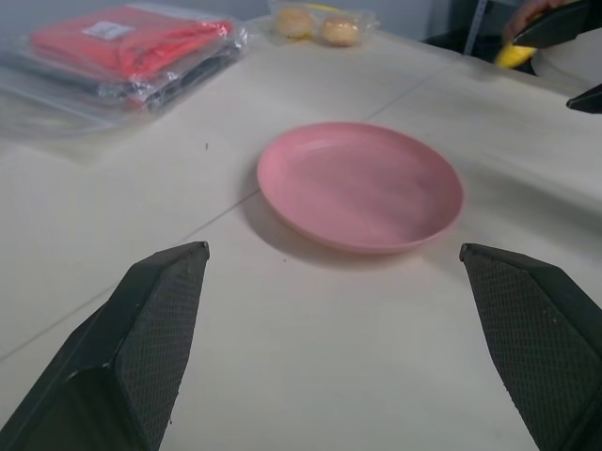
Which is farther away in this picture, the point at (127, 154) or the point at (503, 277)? As for the point at (127, 154) and the point at (503, 277), the farther away is the point at (127, 154).
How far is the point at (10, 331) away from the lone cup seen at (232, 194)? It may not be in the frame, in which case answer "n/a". n/a
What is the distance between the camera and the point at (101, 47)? Seen from the camera, the point at (101, 47) lies at a depth of 45.8cm.
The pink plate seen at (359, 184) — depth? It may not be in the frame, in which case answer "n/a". From where the picture was taken, the pink plate seen at (359, 184) is about 36.9cm away.
